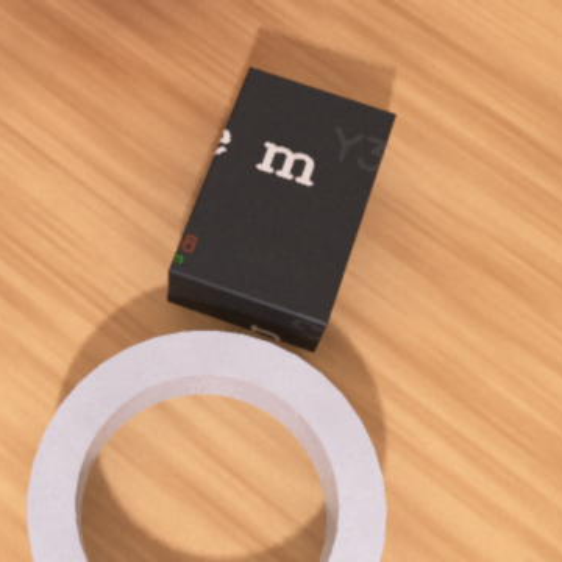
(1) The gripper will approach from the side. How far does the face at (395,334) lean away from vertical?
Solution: 90 deg.
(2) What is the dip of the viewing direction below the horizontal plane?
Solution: 68 deg.
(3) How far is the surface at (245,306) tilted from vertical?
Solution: 1 deg.
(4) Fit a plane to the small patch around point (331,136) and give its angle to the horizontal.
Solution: 0 deg.
